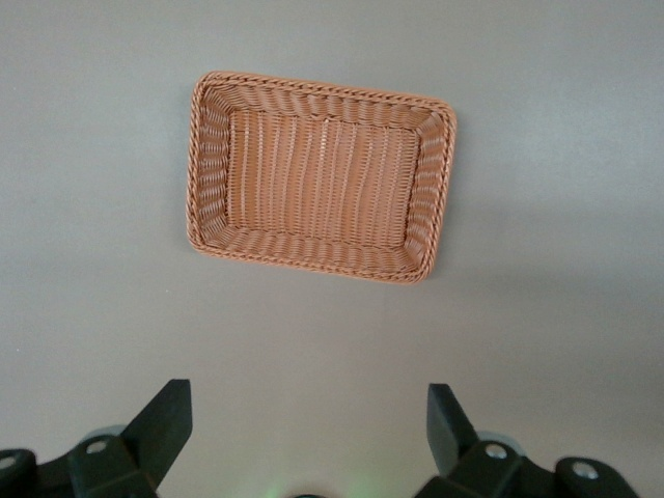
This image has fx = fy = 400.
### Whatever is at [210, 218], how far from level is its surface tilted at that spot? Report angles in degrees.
65

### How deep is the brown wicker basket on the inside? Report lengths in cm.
5

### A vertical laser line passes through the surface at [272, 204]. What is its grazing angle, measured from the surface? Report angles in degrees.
88

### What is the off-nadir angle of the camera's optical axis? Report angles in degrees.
11

